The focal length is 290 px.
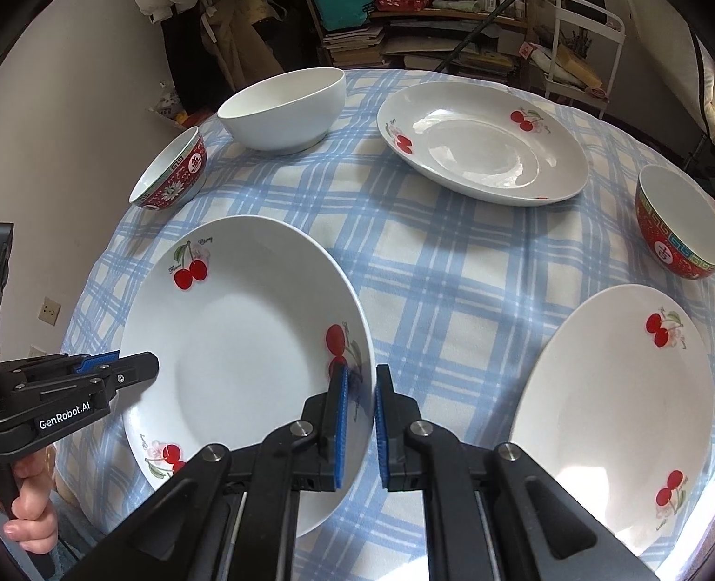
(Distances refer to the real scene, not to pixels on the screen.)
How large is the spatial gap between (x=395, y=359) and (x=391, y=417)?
80mm

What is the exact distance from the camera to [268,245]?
0.16 meters

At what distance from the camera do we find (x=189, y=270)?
17.2cm

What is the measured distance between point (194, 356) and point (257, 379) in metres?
0.06

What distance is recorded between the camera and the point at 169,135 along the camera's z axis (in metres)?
0.85

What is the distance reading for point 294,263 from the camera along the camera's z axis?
15.1 cm

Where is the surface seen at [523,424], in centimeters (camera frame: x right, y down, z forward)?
(9.0, 7.2, 12.4)

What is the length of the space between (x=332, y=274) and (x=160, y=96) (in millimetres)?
1157

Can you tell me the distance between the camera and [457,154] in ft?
0.72

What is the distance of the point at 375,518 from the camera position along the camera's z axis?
0.13m

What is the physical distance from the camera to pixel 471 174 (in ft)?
0.69

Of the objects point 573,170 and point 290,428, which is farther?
point 573,170

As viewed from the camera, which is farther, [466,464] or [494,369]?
[494,369]

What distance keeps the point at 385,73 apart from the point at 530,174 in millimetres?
259

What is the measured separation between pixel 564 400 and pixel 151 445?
0.27 m

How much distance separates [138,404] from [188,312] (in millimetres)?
81

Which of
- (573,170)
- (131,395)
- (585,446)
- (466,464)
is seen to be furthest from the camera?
(573,170)

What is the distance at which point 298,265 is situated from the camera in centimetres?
15.0

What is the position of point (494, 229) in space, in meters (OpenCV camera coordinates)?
(0.096, -0.044, 0.182)

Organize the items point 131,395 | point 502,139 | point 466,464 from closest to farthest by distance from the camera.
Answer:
point 466,464 < point 131,395 < point 502,139

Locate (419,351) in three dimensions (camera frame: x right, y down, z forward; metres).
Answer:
(0.037, 0.036, 0.164)

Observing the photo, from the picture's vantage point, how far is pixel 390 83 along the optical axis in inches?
11.72

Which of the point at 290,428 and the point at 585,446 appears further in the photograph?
the point at 585,446
